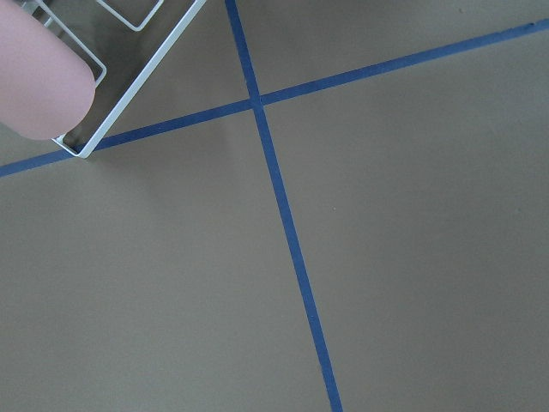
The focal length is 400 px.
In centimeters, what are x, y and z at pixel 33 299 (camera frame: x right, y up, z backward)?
(-25.2, -9.5, -41.4)

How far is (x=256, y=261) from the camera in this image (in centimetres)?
40.4

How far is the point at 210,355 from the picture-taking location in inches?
15.95

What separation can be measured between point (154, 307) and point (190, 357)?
6.2 cm

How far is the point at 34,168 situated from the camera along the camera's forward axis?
415 mm

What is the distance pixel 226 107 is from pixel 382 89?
15.8 centimetres

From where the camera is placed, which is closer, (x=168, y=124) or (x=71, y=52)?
(x=71, y=52)

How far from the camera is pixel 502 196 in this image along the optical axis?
0.393 meters

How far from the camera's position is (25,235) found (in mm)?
415

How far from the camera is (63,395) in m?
0.411

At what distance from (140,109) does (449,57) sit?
31.7 centimetres

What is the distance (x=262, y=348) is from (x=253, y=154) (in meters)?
0.196

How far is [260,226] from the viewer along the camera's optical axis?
40.4 centimetres

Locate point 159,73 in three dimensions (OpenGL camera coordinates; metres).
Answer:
(-0.118, 0.139, -0.410)

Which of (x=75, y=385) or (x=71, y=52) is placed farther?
(x=75, y=385)

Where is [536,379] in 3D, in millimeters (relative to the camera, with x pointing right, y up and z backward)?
(258, -169, -390)

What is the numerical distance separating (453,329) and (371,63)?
27.7 centimetres

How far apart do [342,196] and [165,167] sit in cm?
18.3

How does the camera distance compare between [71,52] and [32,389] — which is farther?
[32,389]

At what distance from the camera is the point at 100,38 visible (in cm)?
41.1

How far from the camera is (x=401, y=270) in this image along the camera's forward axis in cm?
39.7
